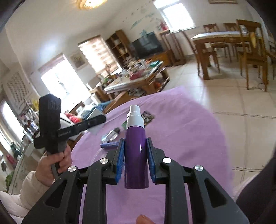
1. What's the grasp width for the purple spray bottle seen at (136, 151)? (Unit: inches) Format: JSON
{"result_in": 0.9}
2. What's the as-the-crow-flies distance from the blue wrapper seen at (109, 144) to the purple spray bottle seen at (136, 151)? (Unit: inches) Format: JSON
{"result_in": 9.8}
